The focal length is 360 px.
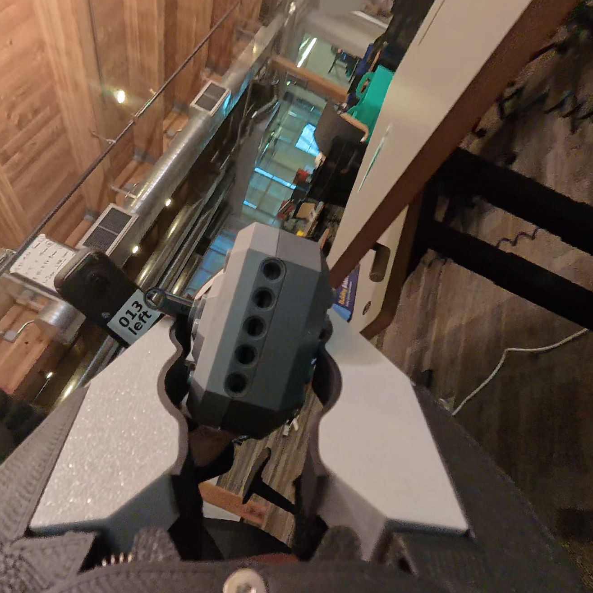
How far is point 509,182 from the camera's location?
33.86 inches

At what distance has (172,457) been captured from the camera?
0.217 feet

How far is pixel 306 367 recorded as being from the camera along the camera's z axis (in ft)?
0.347

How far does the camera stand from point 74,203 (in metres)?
4.149

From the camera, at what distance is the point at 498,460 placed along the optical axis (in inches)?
54.29

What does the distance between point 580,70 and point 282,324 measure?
289.2cm

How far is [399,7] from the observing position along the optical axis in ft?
10.392

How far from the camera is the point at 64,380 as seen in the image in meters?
4.350

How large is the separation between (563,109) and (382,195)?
797 mm

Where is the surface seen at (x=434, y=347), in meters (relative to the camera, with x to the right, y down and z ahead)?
(0.764, 0.318, 2.188)

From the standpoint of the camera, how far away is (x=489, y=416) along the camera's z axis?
1.536m

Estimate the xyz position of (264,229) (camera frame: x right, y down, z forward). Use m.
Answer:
(-0.011, -0.018, 0.109)

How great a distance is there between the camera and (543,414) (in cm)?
132.7

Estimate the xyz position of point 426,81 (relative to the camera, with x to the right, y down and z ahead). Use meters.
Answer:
(0.184, -0.312, 0.625)

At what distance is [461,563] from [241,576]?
34 millimetres
